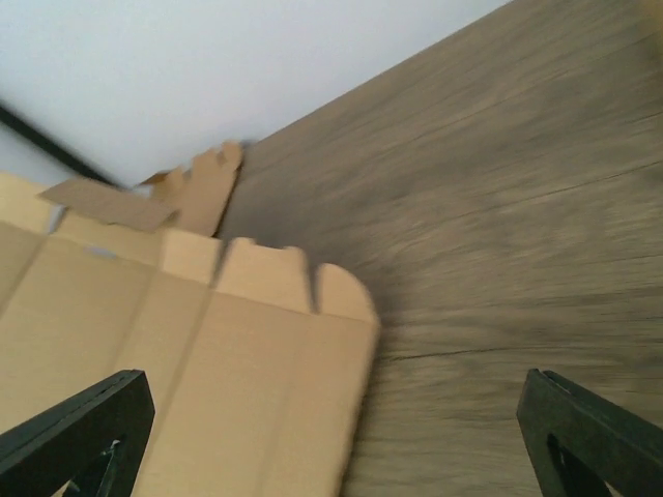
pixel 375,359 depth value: 0.288 meters.
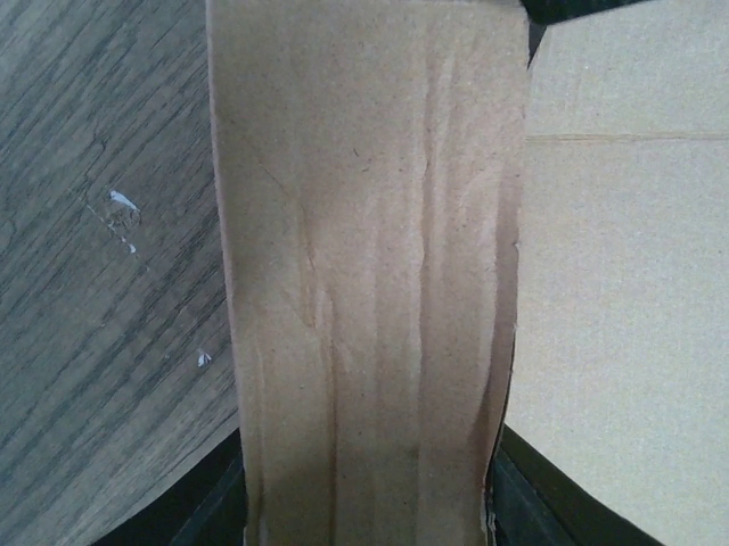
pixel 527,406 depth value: 0.160 meters.
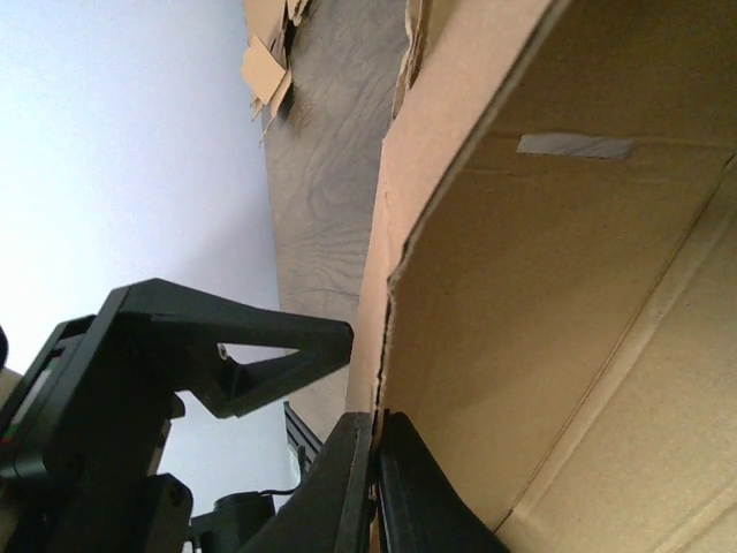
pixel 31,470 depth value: 0.112 meters.
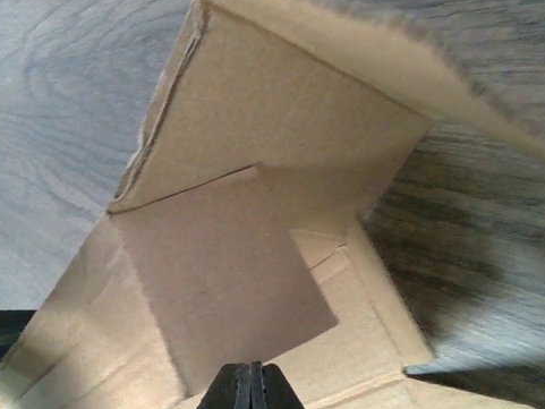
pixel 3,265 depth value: 0.440 meters.
